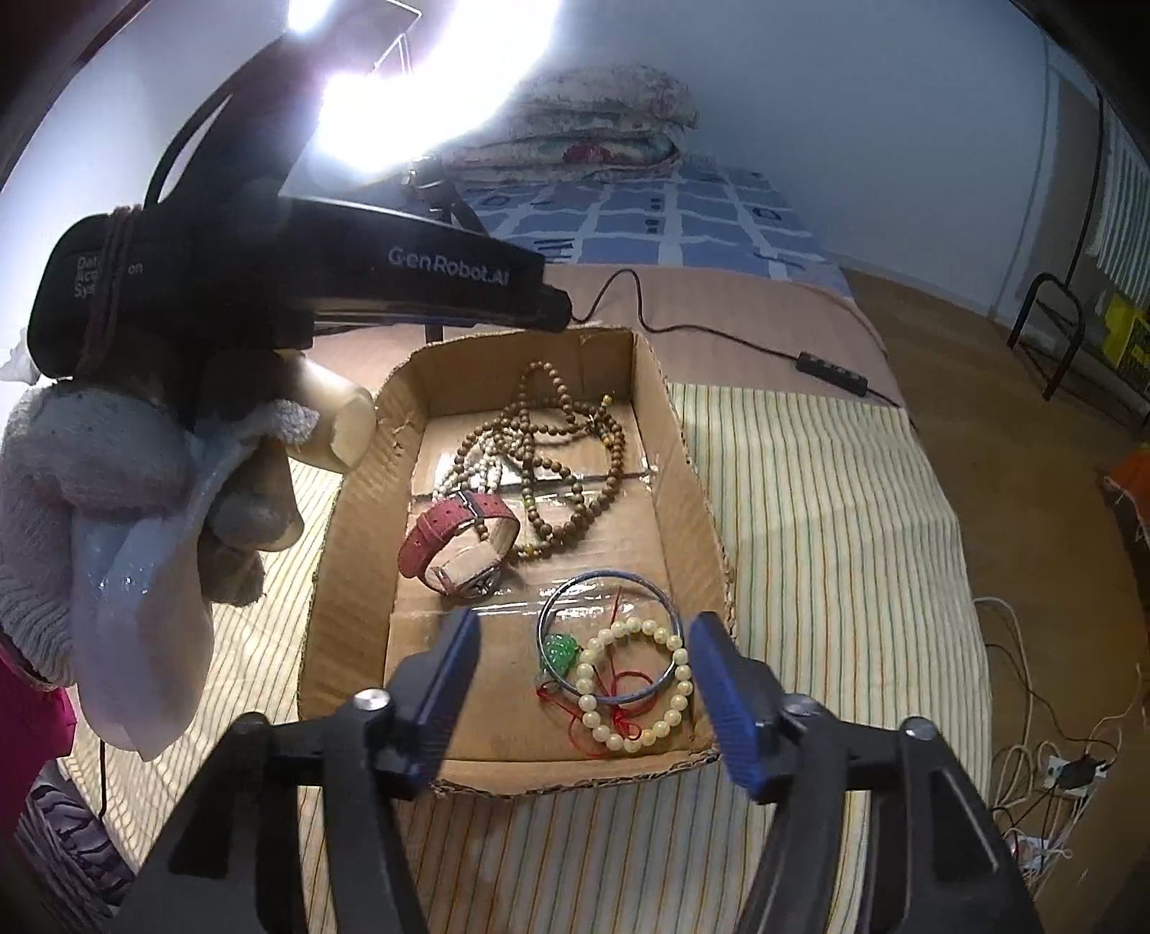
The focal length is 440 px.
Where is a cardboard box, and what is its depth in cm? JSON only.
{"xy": [373, 617], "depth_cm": 21.3}
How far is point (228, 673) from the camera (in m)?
0.209
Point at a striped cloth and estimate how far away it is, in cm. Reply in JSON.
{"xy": [836, 520], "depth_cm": 24.7}
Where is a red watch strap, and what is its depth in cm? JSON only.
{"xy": [437, 526], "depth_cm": 19.7}
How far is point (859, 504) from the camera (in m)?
0.252
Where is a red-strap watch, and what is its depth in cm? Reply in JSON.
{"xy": [457, 565], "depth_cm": 23.6}
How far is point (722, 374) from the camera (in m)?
0.351
